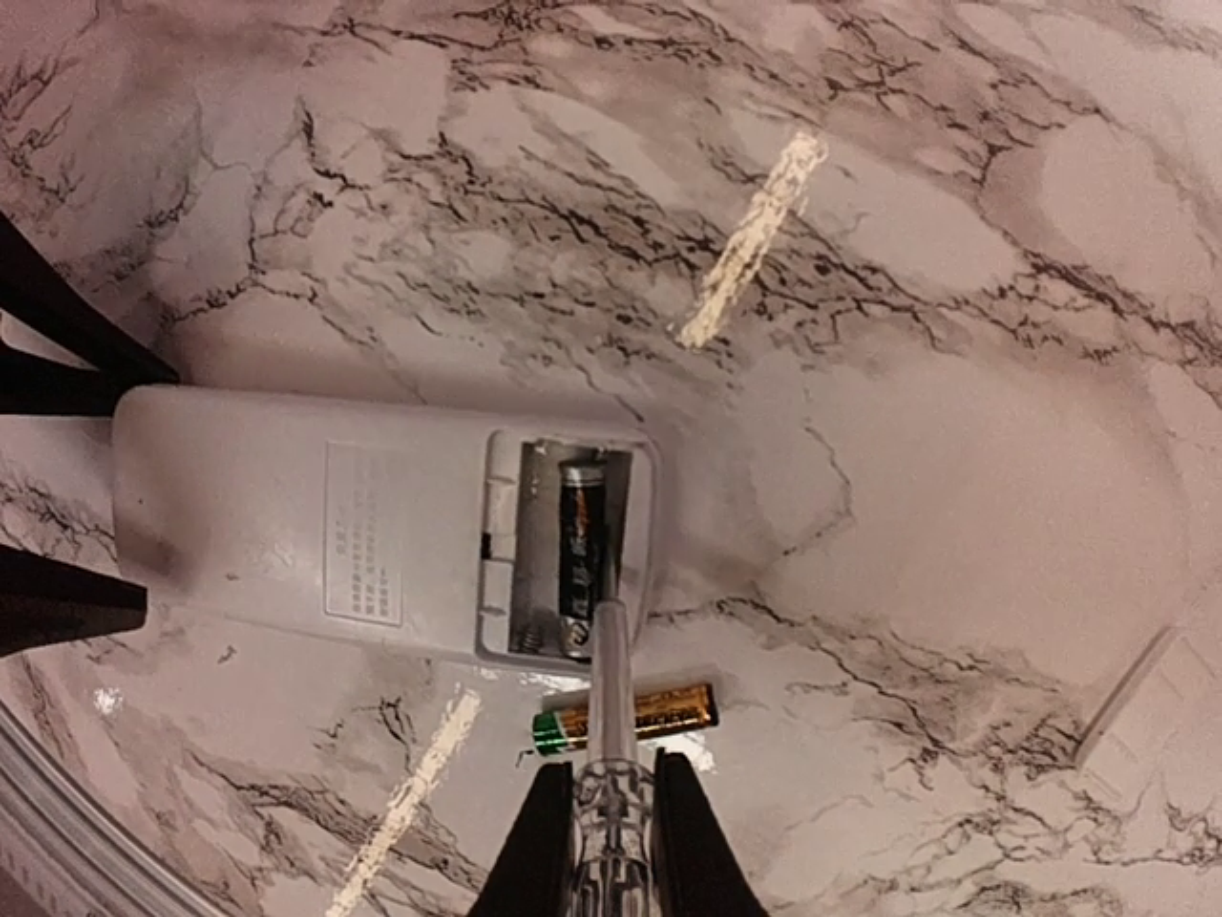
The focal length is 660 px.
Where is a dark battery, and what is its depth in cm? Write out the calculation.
Pixel: (583, 478)
Edges: (581, 656), (584, 461)
Size in the image = √((584 − 581)² + (656 − 461)²) = 195 px
Physical size ≈ 4.0 cm
Depth = focal length × physical size / size in the image = 660 × 4.0 / 195 = 13.5 cm
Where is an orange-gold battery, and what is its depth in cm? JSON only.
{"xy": [676, 711], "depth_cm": 13.7}
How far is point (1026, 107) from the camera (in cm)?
12.3
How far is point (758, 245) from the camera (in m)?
0.135
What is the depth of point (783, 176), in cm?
13.2
